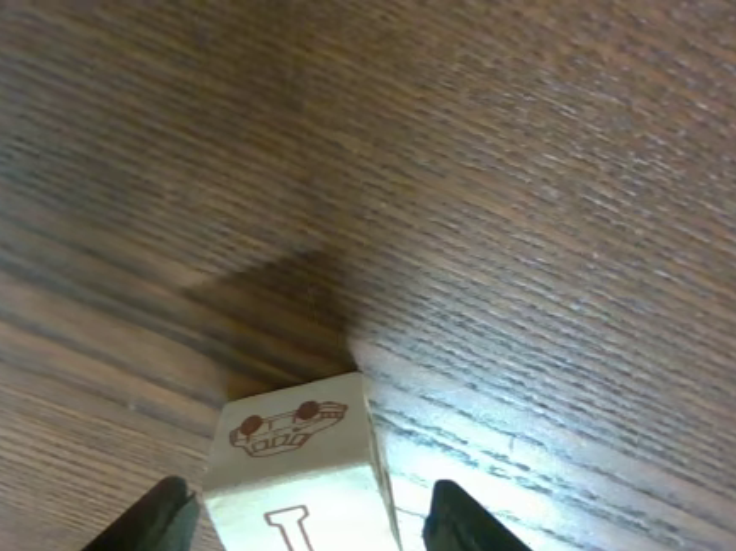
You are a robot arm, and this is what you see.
1. The lone block at (x=298, y=499) relative to the end effector axis, up/down, as seen from the wrist camera?
0.3 centimeters up in the wrist view.
2. If I wanted my jaws lined up with the lone block at (x=298, y=499), how far would I slide sideways?
It comes to 0.1 centimeters left.
